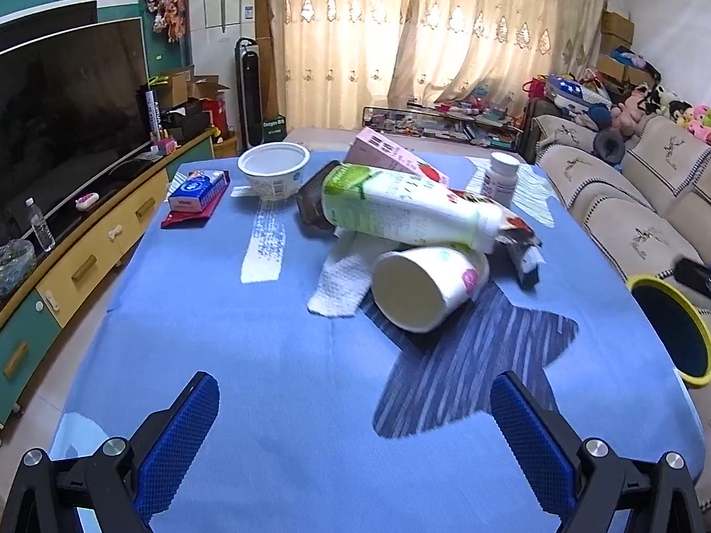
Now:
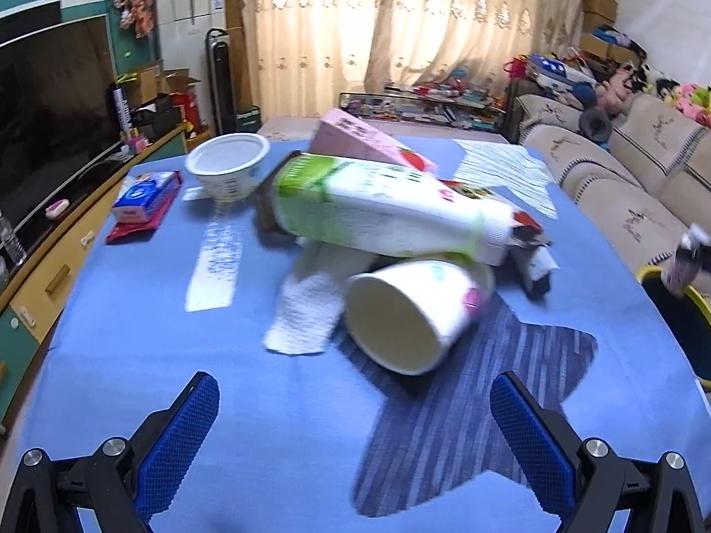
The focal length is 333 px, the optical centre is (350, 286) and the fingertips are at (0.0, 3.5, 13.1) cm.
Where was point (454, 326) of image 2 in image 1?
[455, 296]
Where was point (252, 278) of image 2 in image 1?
[295, 259]
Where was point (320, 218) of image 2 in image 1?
[357, 212]
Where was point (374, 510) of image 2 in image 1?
[390, 432]
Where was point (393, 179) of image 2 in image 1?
[414, 185]
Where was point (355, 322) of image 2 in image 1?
[380, 293]
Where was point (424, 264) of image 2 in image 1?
[434, 249]
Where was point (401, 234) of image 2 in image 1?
[418, 226]
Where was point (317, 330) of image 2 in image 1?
[350, 298]
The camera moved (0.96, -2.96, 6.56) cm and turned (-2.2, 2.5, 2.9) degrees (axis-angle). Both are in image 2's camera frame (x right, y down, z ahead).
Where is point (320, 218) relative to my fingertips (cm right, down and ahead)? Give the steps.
Same point in image 1: (357, 212)
Lens distortion: small
With the camera's turn undone = (357, 212) rotated by (2.2, -2.5, -2.9) degrees = (338, 199)
Parallax in y = 199 − 218 = -19 px
Pixels from centre = 199 − 286 = -87 px
Depth = (focal length × move down − pixels from centre × move ahead) / parallax = (333 × (-2.96) − (-87) × 6.56) / (-19) = (-985.68 − (-570.72)) / (-19) = -414.96 / (-19) = 21.8 cm
Right of the camera = (x − centre x) × depth / focal length = (320 − 350) × 21.8 / 333 = -2.0 cm
Down from the camera = (y − centre y) × depth / focal length = (218 − 286) × 21.8 / 333 = -4.5 cm
From the fingertips = (right, down, depth) − fingertips = (-2.0, -4.5, 21.8) − (0.0, 3.5, 13.1) = (-2.0, -8.0, 8.7) cm
Would the fingertips close on that exact spot? no
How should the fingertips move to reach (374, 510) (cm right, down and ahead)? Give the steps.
Same point in image 1: (390, 432)
Lens distortion: too large to triangulate
Estimated depth ≈ 14.9 cm
Right of the camera ≈ 1.3 cm
Down from the camera ≈ 12.0 cm
From the fingertips = (right, down, depth) − fingertips = (1.3, 12.0, 14.9) − (0.0, 3.5, 13.1) = (1.3, 8.5, 1.8) cm
Would the fingertips close on that exact spot? no
